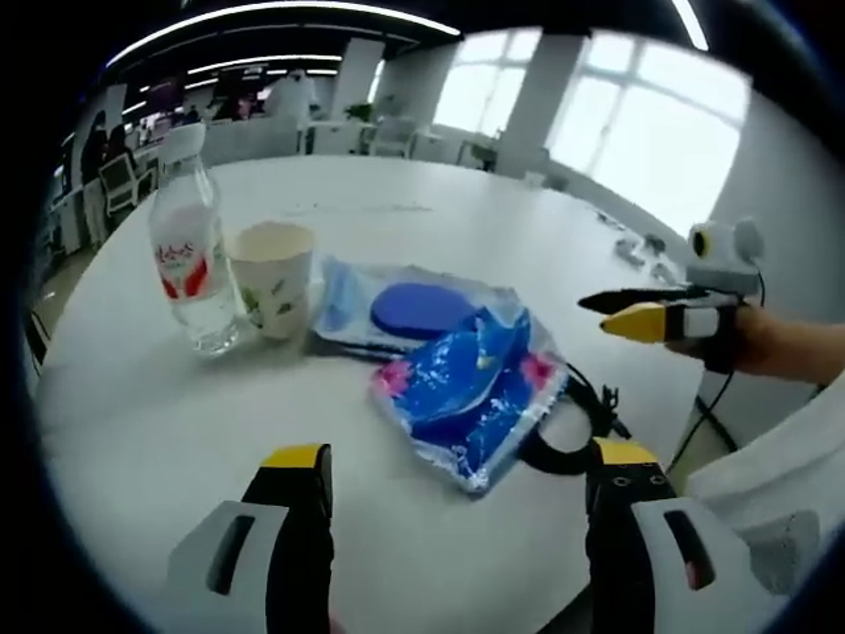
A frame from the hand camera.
(1) Can I get the width of the crinkled blue packet at (468, 395)? Report lengths in cm.
Solution: about 10.0 cm
(2) What's the camera depth reading for the crinkled blue packet at (468, 395)? Report lengths in cm.
Solution: about 18.1 cm
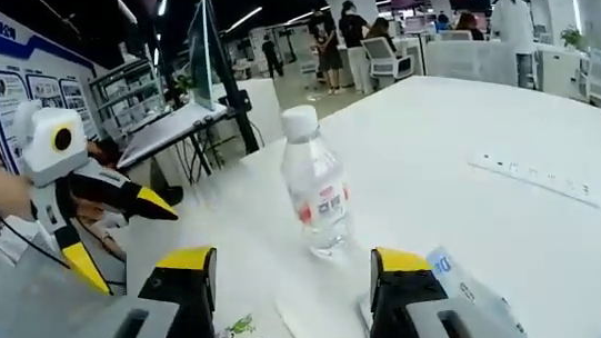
(3) Can I get the width of the white bottle cap? Report lengths in cm.
Solution: about 3.0 cm
(4) What's the camera depth reading for the white bottle cap? Report lengths in cm.
Solution: about 19.8 cm
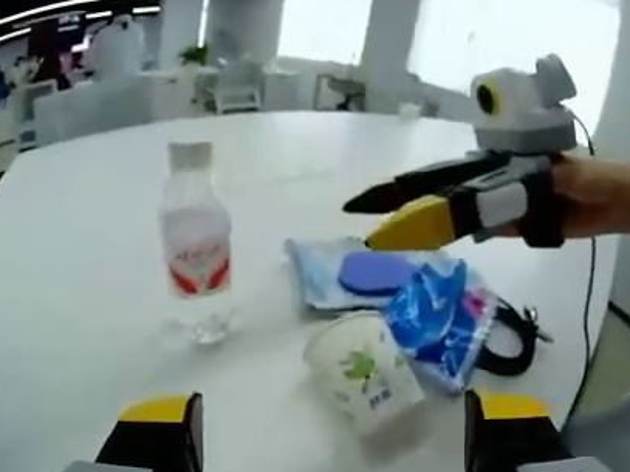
(5) Can I get the width of the white paper cup at (361, 370)? Report lengths in cm.
Solution: about 6.4 cm
(6) What's the camera depth reading for the bottle? Report lengths in cm.
Solution: about 21.1 cm
